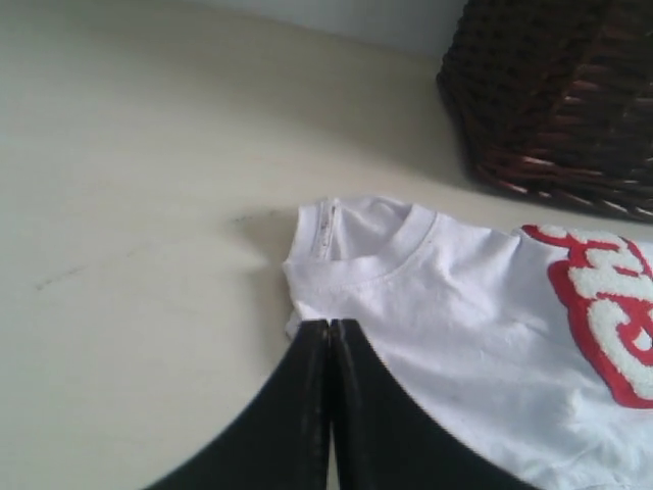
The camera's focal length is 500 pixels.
(1) Has point (216, 139) got more than 1000 mm of space between it and the camera?
Solution: no
(2) the camera and point (241, 272) more than 600 mm apart?
Solution: no
(3) Between point (66, 129) and point (605, 283), what's the distance? Roughly is fine.
Solution: 395 mm
(4) How far do you reckon point (588, 305) is from point (611, 363)? Roughly is fine.
Solution: 36 mm
(5) If I drew a straight line from point (241, 272) to point (98, 457), how long would it be? Roughly is fine.
Solution: 130 mm
